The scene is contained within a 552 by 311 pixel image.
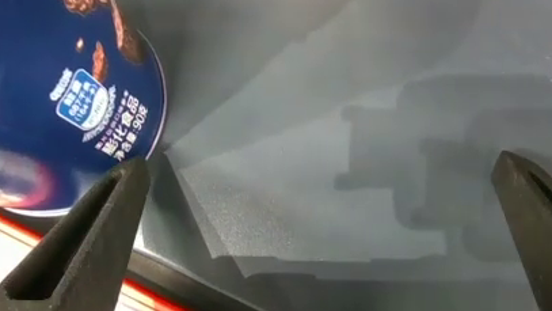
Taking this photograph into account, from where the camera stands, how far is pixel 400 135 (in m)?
0.152

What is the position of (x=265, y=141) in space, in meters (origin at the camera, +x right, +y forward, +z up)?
(-0.003, 0.156, 0.004)

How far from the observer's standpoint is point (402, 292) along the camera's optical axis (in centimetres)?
14.6

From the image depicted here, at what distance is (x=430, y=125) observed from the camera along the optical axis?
0.497 feet

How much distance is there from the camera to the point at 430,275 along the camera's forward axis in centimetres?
14.5

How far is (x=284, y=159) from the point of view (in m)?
0.156

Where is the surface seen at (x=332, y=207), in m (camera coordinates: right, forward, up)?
(0.020, 0.153, -0.018)

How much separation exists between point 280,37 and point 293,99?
0.023 meters

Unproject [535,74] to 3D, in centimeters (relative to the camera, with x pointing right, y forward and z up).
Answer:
(8.7, 14.9, 2.7)

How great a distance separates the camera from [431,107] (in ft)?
0.499

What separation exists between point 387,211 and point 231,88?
0.224 ft

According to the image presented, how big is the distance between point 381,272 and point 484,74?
0.075m

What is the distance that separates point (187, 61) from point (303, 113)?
0.045 m

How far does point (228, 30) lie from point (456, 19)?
78 mm

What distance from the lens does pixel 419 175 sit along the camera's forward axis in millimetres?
150

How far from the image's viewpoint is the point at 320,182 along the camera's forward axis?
0.505 ft

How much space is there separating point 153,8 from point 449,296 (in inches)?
5.66

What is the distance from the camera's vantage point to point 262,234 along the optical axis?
0.153m
